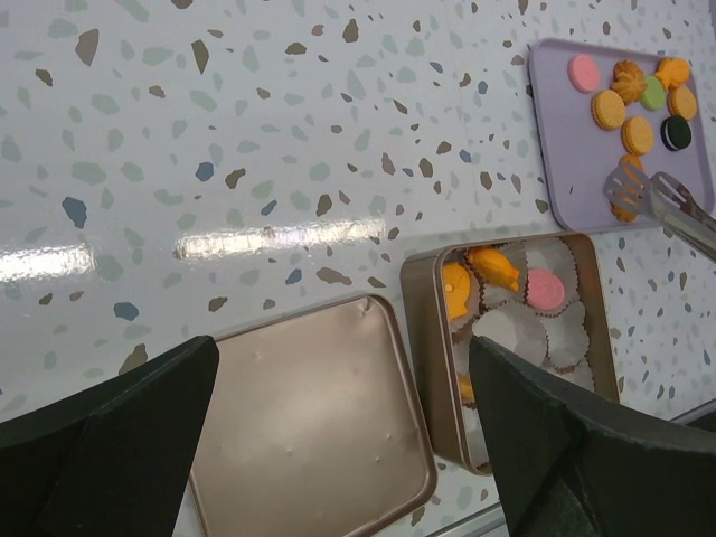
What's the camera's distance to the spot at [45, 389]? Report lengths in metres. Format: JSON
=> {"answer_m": 0.271}
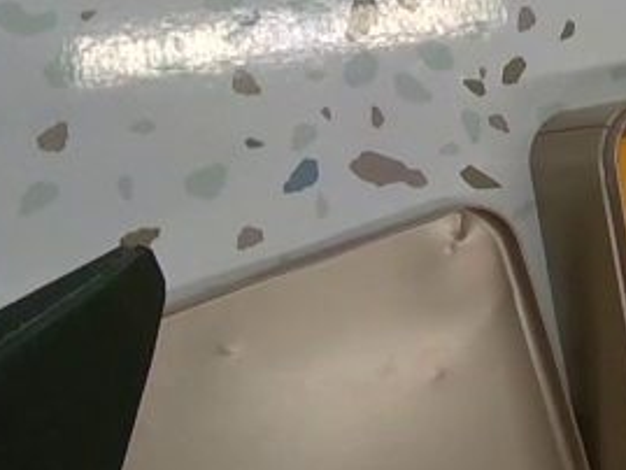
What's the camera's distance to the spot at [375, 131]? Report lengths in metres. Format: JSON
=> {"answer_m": 0.347}
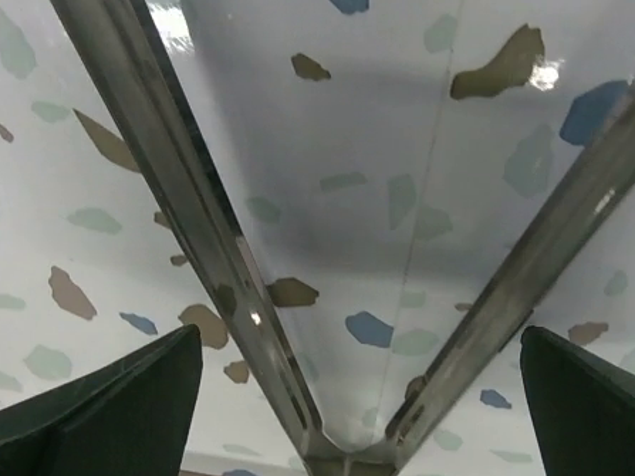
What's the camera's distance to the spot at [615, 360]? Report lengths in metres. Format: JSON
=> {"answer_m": 0.146}
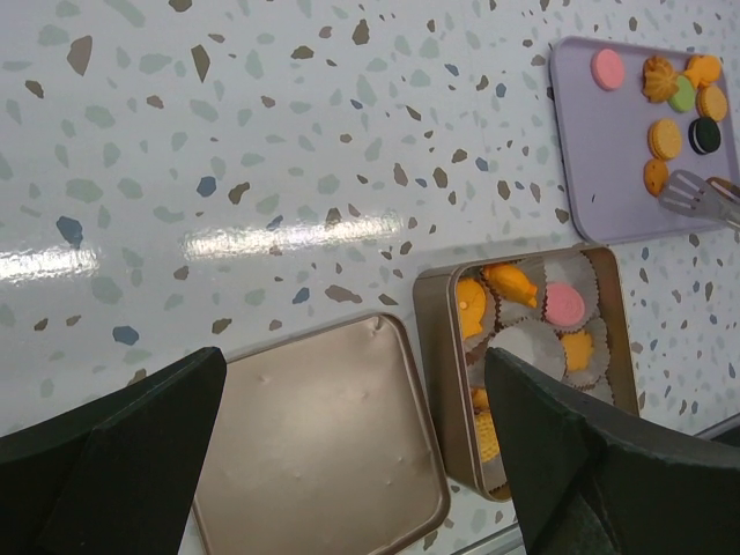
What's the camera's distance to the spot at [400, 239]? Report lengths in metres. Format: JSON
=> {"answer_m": 0.379}
